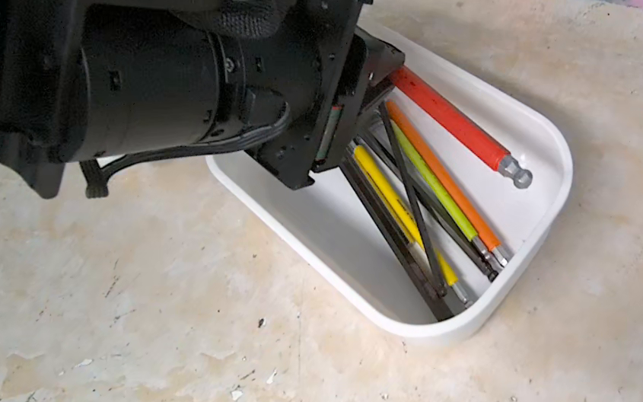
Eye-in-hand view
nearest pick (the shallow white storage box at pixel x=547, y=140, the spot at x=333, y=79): the spot at x=333, y=79
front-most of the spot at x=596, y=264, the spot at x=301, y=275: the spot at x=596, y=264
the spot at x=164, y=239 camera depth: 44 cm
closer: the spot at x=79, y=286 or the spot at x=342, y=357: the spot at x=342, y=357
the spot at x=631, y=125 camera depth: 36 cm
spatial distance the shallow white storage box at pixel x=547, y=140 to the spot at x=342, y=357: 19 cm
